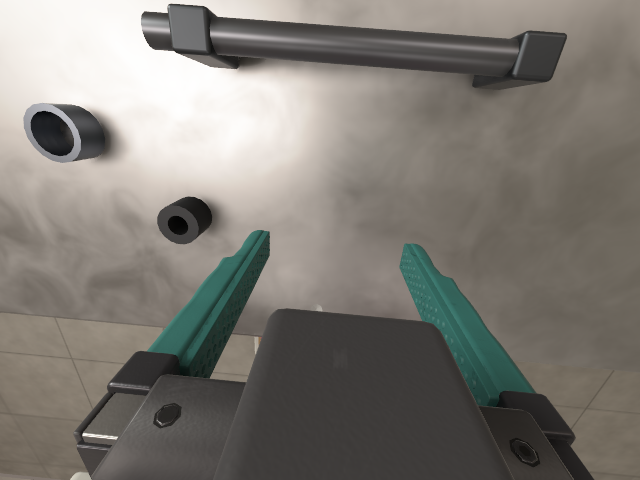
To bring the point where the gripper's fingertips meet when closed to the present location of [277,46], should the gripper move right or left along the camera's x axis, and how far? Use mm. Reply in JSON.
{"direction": "left", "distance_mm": 36}

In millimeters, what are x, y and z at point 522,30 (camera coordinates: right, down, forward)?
(149, -155, 201)

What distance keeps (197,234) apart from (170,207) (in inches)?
1.26

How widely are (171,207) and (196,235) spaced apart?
0.104 ft

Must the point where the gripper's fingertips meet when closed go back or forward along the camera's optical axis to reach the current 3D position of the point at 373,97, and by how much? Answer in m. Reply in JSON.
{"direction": "forward", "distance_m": 0.056}

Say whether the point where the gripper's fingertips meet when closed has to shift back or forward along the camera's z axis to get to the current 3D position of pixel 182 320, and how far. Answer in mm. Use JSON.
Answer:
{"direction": "back", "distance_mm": 79}

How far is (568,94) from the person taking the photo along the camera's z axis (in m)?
0.22

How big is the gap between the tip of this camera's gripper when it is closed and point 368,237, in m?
0.11

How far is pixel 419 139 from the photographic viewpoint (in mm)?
235

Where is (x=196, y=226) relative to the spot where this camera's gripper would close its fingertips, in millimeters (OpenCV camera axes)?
(-121, -18, 78)

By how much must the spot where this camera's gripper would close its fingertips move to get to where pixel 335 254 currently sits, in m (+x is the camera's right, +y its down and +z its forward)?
(0.007, 0.009, 0.117)

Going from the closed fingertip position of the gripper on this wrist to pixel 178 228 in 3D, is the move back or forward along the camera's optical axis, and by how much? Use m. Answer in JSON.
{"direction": "forward", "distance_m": 0.091}

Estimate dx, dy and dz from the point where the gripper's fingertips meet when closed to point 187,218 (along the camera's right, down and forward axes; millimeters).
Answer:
(-128, -25, 76)

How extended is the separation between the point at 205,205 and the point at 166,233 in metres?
0.04

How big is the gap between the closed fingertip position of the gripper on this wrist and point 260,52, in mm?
133

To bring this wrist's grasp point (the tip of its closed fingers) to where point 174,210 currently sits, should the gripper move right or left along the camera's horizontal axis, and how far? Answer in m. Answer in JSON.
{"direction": "left", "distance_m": 0.138}

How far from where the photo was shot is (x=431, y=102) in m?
0.22

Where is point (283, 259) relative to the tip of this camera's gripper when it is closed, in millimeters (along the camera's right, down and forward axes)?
(-48, 15, 122)

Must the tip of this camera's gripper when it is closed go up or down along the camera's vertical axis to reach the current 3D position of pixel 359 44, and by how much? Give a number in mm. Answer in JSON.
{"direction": "up", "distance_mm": 124}

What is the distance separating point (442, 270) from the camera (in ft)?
0.94
